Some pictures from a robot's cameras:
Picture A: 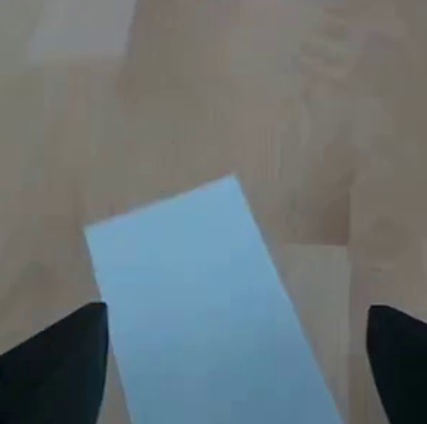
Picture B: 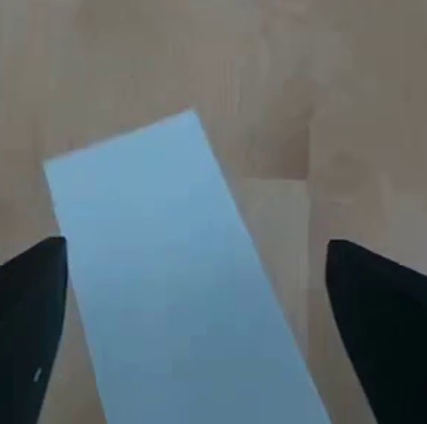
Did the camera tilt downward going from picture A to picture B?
yes
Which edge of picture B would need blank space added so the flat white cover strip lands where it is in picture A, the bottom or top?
top
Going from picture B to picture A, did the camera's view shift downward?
no
